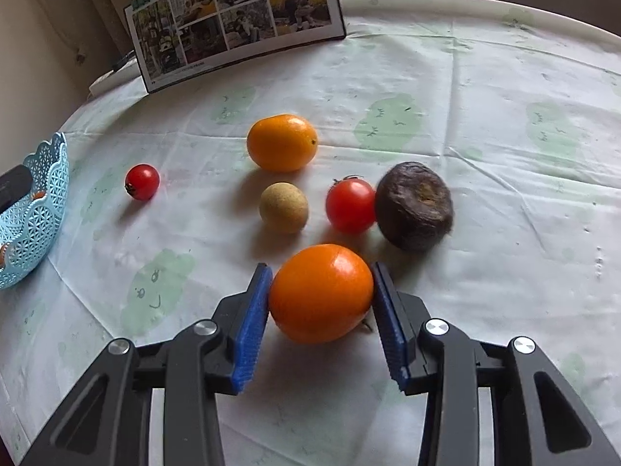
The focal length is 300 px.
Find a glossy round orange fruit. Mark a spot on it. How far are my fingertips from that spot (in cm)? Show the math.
Where the fingertips would meet: at (323, 275), depth ≈ 12.9 cm
Glossy round orange fruit: at (320, 292), depth ≈ 9.7 cm
Forward = object depth - fingertip depth = 9.7 - 12.9 = -3.2 cm
Right of the fingertips ≈ -0.1 cm
Down from the fingertips ≈ -0.3 cm
Total distance = sqrt(forward^2 + right^2 + down^2) = sqrt((-3.2)^2 + (-0.1)^2 + (-0.3)^2) = 3.2 cm
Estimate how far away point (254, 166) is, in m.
0.201
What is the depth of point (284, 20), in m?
0.313
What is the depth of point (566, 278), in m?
0.102
